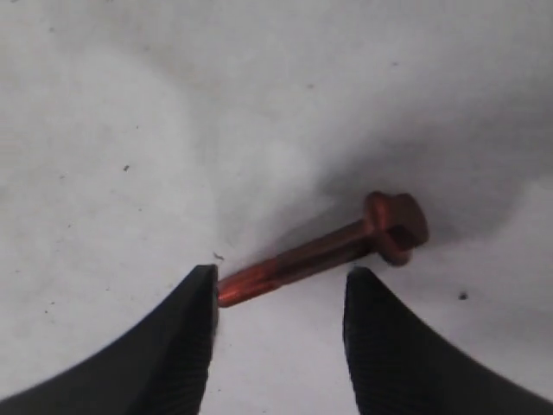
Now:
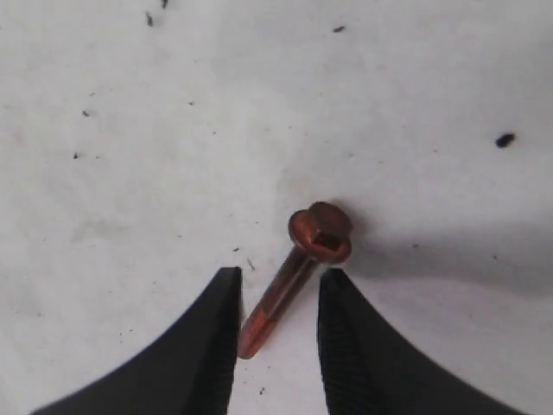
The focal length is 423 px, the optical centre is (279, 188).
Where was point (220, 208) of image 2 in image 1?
[99, 122]
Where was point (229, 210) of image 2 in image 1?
[109, 120]
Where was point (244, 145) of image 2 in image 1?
[95, 31]
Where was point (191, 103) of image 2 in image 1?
[15, 0]
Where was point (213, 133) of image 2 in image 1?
[55, 29]
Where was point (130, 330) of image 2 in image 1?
[62, 300]
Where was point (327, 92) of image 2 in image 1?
out of view
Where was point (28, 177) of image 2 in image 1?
out of view
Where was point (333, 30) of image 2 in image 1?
out of view
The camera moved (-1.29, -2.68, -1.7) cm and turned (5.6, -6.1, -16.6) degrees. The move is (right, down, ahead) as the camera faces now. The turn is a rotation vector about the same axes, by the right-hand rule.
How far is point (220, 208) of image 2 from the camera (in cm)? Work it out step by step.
Match in image 1: (99, 122)
Lens distortion: small
Without the rotation = (99, 122) rotated by (-5.6, 6.1, 16.6) degrees = (171, 125)
Parallax in y = 125 - 208 = -83 px
Pixels from centre = 125 - 188 = -63 px
Depth = (focal length * move down - pixels from centre * move ahead) / parallax = (423 * (-2.68) - (-63) * (-1.7)) / (-83) = (-1133.64 - 107.1) / (-83) = -1240.74 / (-83) = 14.9 cm
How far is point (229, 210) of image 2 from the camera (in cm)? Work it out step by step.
Match in image 1: (109, 120)
Lens distortion: small
Without the rotation = (109, 120) rotated by (-5.6, 6.1, 16.6) degrees = (180, 126)
Parallax in y = 126 - 210 = -84 px
Pixels from centre = 126 - 188 = -62 px
Depth = (focal length * move down - pixels from centre * move ahead) / parallax = (423 * (-2.68) - (-62) * (-1.7)) / (-84) = (-1133.64 - 105.4) / (-84) = -1239.04 / (-84) = 14.8 cm
